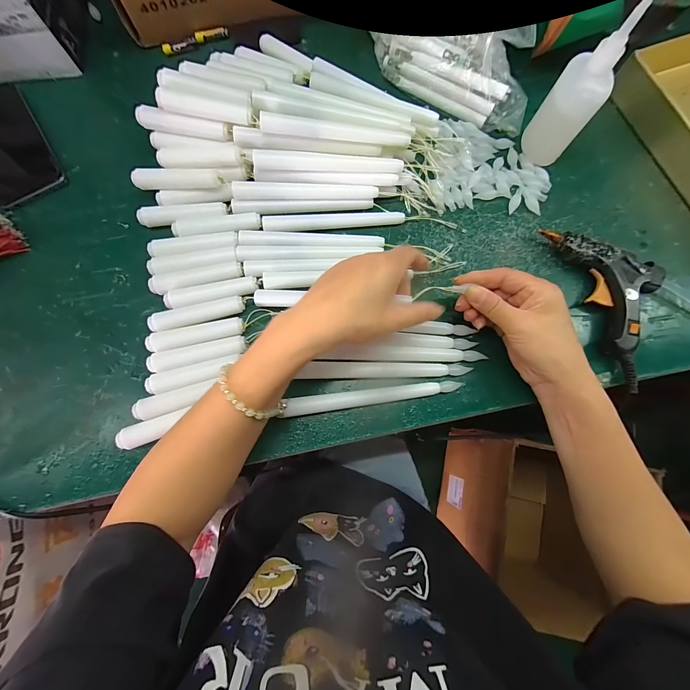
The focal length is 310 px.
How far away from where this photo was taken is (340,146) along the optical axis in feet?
1.05

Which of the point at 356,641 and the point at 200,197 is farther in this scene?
the point at 200,197

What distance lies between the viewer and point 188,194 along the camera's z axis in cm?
32.3

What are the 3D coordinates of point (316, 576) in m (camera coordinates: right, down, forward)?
(-0.027, 0.215, 0.286)

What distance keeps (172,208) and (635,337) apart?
1.543 ft

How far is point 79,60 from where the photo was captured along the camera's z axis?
1.202 ft

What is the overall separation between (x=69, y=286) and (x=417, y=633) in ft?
1.48

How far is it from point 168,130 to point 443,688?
20.24 inches

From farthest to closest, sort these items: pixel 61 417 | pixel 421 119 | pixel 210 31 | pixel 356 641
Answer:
pixel 210 31 > pixel 421 119 > pixel 61 417 > pixel 356 641

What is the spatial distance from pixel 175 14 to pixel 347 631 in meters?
0.65

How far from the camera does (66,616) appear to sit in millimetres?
168

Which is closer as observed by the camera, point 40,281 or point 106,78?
point 40,281

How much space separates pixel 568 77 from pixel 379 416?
0.37 metres

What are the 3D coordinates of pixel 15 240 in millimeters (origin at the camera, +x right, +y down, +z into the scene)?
(-340, -108, 317)

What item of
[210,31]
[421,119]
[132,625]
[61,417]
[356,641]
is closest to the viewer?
[132,625]

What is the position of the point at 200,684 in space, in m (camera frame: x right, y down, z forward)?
(-0.080, 0.187, 0.170)

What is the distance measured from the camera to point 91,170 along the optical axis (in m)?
0.35

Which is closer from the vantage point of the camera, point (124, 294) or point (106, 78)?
point (124, 294)

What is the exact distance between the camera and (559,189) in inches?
13.71

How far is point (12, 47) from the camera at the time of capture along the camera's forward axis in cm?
32.7

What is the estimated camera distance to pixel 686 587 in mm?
246

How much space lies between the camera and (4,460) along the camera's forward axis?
0.947ft

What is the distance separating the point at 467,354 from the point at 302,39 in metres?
0.44
